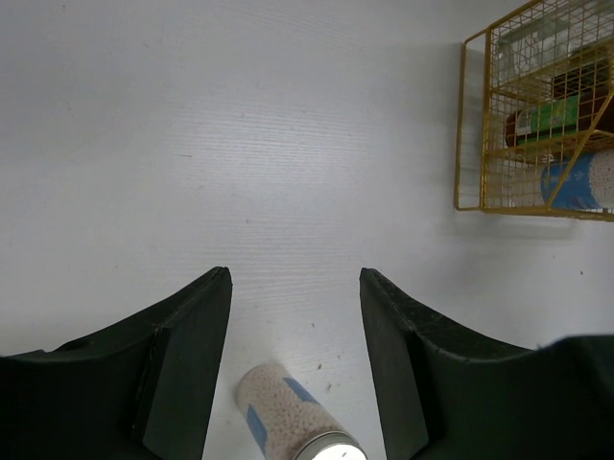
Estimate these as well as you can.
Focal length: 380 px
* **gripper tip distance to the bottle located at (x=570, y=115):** 37.7 cm
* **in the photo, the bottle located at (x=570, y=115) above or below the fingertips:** above
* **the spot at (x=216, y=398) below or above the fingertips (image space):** below
